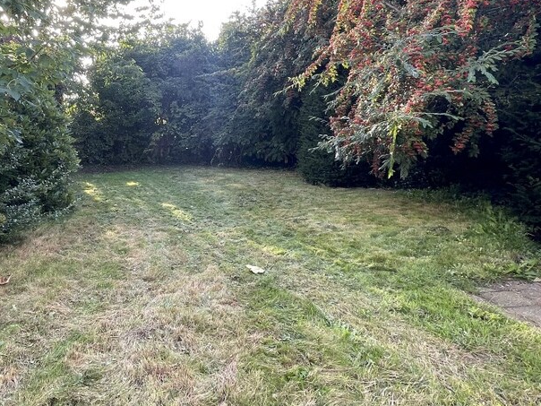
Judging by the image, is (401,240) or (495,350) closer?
(495,350)

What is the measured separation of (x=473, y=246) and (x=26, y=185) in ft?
16.0

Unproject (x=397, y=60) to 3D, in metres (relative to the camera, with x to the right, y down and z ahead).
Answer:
(1.36, -1.68, 4.50)

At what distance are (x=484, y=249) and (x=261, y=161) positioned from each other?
27.5ft

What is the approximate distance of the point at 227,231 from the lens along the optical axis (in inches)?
197

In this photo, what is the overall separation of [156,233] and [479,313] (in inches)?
129

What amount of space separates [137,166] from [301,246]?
28.8 ft

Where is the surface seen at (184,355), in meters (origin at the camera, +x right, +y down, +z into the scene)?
(-0.54, 0.85, 2.34)

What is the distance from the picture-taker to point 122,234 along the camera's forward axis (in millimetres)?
4611

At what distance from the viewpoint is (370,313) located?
3.05 meters

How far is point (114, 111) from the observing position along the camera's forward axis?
1047 cm

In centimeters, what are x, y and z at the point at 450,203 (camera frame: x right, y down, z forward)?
(258, -12, 664)

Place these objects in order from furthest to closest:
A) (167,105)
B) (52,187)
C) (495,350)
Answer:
(167,105) → (52,187) → (495,350)

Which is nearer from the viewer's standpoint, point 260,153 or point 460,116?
point 460,116

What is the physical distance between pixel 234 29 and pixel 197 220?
7.17 meters

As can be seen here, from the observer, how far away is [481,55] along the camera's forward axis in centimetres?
495

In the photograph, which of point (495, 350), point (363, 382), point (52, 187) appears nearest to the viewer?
point (363, 382)

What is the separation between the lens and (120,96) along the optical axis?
1028 centimetres

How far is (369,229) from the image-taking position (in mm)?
5265

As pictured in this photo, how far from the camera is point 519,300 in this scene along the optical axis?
3455mm

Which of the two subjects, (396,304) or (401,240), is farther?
(401,240)

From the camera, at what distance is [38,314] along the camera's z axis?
259 centimetres

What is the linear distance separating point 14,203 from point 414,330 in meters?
4.04
